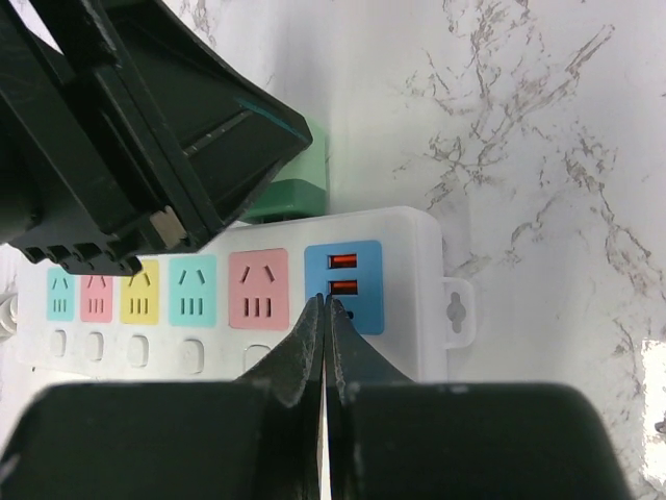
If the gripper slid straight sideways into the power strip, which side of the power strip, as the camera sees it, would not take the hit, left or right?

left

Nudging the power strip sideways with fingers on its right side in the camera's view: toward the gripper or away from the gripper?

away from the gripper

